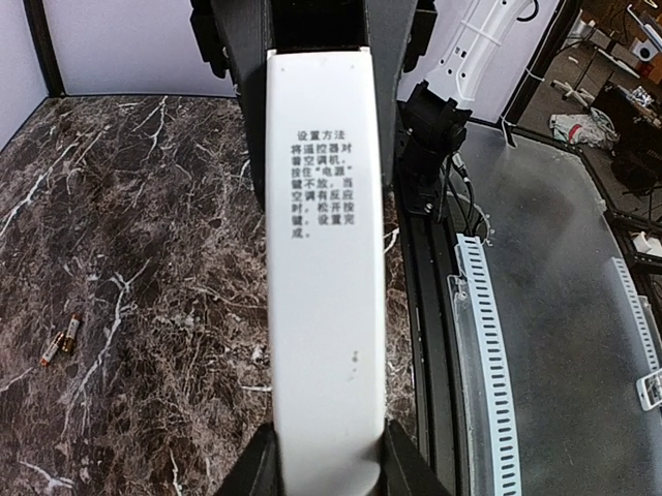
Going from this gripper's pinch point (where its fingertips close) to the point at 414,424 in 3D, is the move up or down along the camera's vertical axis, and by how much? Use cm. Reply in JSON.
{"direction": "down", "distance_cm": 12.6}

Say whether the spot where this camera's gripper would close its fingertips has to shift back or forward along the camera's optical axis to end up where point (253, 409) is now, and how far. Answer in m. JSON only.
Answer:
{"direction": "forward", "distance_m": 0.224}

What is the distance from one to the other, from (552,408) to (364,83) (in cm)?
45.4

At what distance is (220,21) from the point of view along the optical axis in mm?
94

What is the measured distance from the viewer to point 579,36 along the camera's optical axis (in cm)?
47.2

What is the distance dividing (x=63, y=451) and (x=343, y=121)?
38.8 cm

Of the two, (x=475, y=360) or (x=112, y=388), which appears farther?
(x=475, y=360)

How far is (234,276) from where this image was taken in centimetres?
39.6

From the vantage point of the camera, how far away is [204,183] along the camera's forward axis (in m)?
0.469

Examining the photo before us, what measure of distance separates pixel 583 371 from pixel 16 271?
779 millimetres

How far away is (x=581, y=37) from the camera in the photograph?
47.2 centimetres

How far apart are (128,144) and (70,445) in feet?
1.447

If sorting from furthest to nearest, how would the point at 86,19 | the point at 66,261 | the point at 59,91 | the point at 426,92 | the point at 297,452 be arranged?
the point at 59,91 > the point at 86,19 > the point at 426,92 > the point at 66,261 > the point at 297,452

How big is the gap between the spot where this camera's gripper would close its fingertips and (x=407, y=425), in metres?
0.279

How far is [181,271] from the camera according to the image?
15.27 inches

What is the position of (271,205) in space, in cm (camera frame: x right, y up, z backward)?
(-1.2, 1.1, -8.5)

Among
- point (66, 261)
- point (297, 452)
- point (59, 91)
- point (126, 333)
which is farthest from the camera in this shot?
point (59, 91)

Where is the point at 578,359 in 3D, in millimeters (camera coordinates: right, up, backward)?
(362, -155, -395)

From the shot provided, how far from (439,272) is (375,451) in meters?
0.388

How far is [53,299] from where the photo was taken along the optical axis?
0.335m

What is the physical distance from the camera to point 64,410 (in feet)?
0.891

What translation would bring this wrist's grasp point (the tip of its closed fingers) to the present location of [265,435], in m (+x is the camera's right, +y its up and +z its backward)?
(-0.017, 0.006, 0.010)

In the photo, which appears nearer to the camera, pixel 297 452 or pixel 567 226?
pixel 297 452

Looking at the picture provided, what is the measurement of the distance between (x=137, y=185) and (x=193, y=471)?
1.230 feet

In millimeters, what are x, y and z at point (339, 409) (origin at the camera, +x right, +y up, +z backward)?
(4, -39, -82)

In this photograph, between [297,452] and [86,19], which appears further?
[86,19]

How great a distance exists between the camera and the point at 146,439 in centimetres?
27.9
